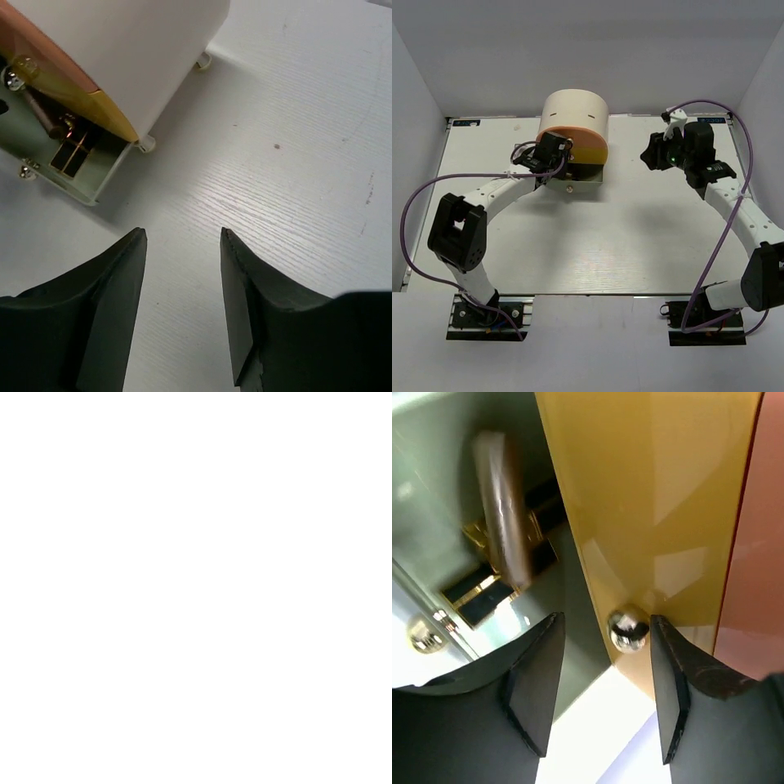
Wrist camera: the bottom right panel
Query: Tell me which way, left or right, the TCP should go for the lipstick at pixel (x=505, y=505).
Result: That's left.
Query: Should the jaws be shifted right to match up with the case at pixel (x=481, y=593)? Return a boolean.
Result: False
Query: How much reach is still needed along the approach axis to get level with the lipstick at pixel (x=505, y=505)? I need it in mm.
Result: 59 millimetres ahead.
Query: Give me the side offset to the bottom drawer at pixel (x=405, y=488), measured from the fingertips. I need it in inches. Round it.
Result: Roughly 4 inches to the left for the bottom drawer at pixel (x=405, y=488).
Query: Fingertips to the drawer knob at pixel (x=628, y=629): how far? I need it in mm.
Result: Approximately 11 millimetres.
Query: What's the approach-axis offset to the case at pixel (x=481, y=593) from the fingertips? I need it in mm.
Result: About 41 millimetres along the axis.
